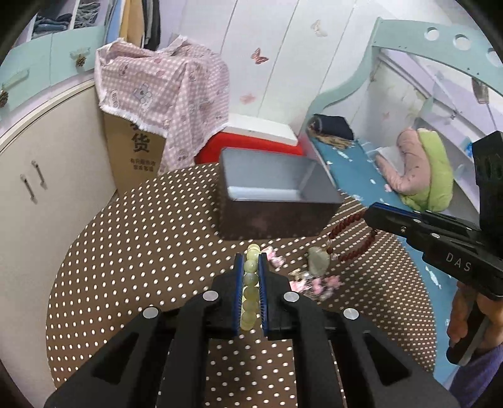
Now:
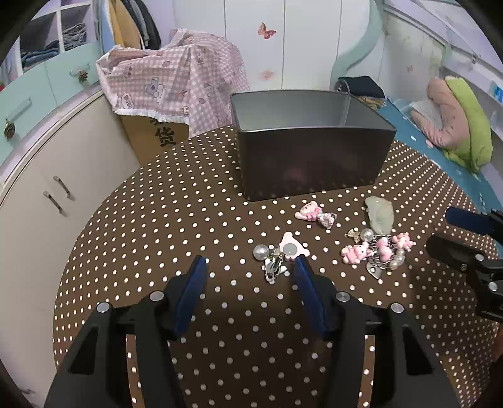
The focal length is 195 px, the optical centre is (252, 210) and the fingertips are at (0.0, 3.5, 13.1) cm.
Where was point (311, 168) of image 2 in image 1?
[272, 221]
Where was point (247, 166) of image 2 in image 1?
[226, 217]
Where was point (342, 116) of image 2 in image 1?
[304, 179]
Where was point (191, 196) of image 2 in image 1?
[177, 228]
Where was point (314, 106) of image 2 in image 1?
[284, 170]
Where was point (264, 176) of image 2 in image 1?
[238, 226]
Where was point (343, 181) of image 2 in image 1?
[295, 232]
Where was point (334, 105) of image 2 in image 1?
[301, 169]
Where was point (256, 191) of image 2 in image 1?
[229, 233]
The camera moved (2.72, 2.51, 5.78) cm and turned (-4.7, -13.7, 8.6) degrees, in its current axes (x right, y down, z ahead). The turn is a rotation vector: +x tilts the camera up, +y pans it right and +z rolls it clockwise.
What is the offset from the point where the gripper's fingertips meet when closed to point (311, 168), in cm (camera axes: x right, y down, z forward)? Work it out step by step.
Same point in image 1: (272, 221)
Lens distortion: too large to triangulate
Depth: about 15.0 cm
Right of the camera: about 4.8 cm
Down from the camera: about -3.4 cm
Offset = (right, down, depth) - fingertips = (4.8, -3.4, 15.0) - (0.0, 3.5, 13.1) = (4.8, -6.9, 1.9) cm
Between the fingers? no
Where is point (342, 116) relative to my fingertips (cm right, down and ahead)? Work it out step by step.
Same point in image 1: (304, 179)
Lens distortion: too large to triangulate
Depth: about 20.4 cm
Right of the camera: about 11.3 cm
Down from the camera: about -11.7 cm
Offset = (right, down, depth) - fingertips = (11.3, -11.7, 20.4) - (0.0, 3.5, 13.1) = (11.3, -15.2, 7.3) cm
Between the fingers? no
